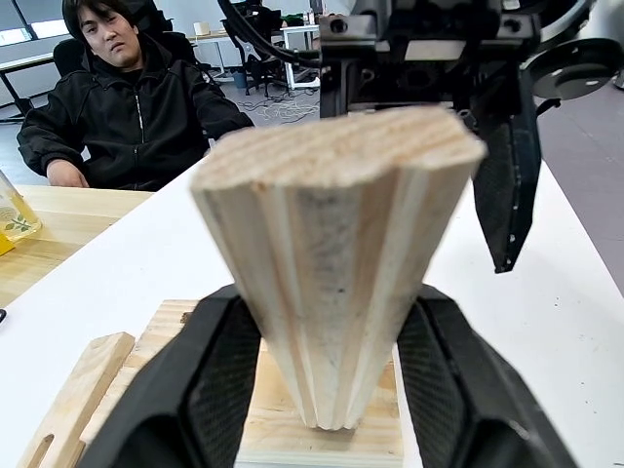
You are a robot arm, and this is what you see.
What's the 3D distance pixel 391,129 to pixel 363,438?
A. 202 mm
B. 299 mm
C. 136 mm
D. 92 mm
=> C
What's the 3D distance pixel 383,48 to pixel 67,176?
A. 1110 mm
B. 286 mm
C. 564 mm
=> A
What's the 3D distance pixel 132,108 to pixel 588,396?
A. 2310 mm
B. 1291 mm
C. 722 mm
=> B
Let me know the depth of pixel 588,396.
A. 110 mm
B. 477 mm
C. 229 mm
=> C
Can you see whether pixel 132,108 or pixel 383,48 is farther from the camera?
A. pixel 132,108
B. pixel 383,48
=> A
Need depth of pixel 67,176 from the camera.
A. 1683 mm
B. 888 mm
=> B
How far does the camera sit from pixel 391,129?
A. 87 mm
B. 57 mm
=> B
